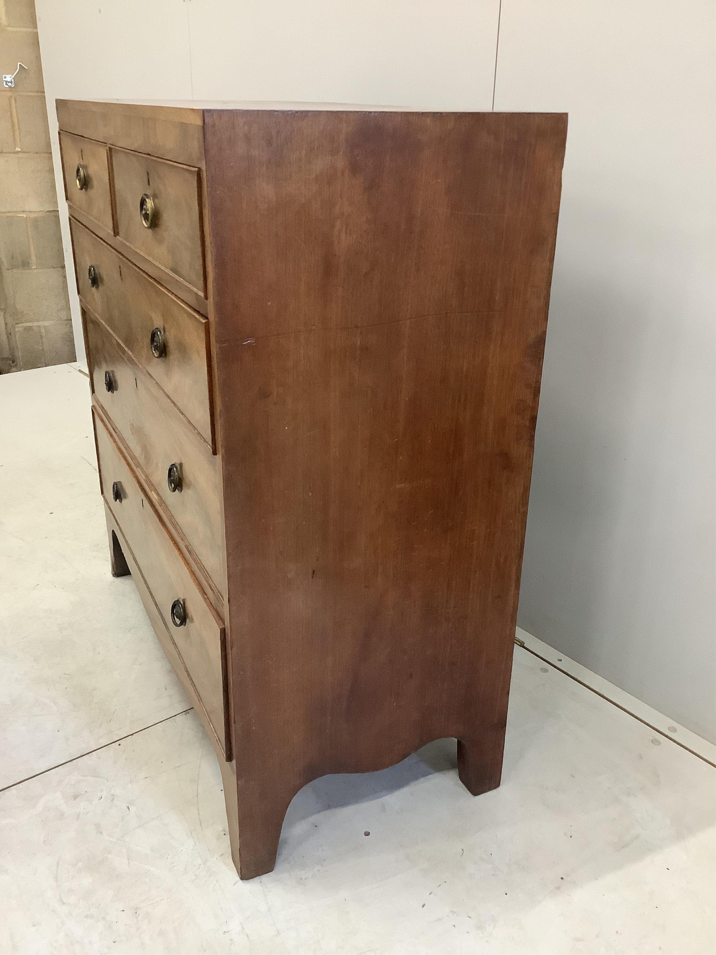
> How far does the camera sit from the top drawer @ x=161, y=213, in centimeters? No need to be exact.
162 centimeters.
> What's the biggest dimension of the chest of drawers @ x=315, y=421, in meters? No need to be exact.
1.10 meters.
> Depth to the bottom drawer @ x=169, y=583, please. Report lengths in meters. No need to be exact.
1.98 meters.
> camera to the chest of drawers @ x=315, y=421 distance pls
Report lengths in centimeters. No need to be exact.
160 centimeters.
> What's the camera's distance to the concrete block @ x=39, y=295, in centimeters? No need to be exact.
433 centimeters.
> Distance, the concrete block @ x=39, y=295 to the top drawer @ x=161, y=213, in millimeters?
2883 millimeters.
